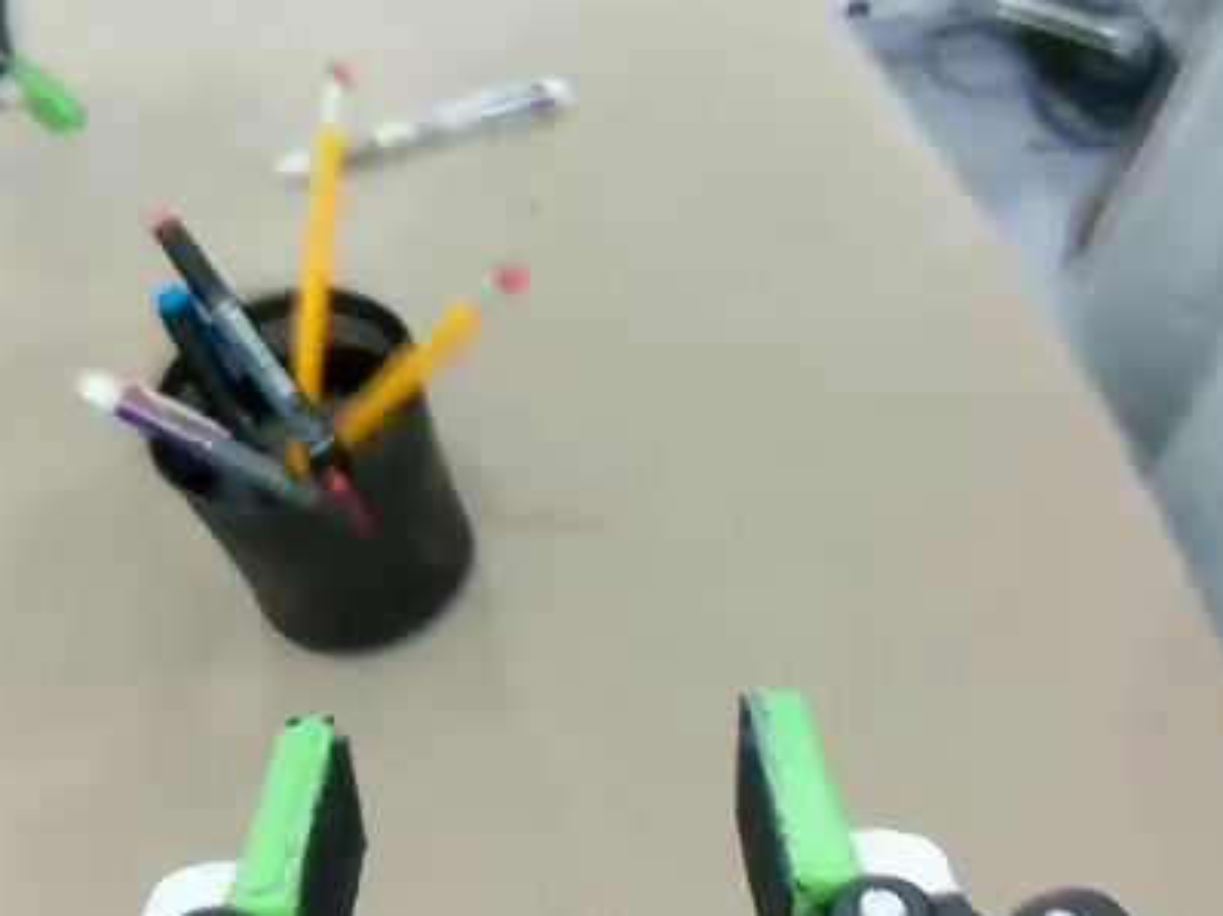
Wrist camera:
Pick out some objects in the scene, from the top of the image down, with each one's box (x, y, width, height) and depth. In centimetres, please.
1. white pen: [276, 80, 297, 101]; 49.9 cm
2. yellow pencil: [334, 263, 193, 187]; 29.3 cm
3. black pen cup: [150, 291, 325, 362]; 33.4 cm
4. purple and white pen: [77, 371, 248, 138]; 28.9 cm

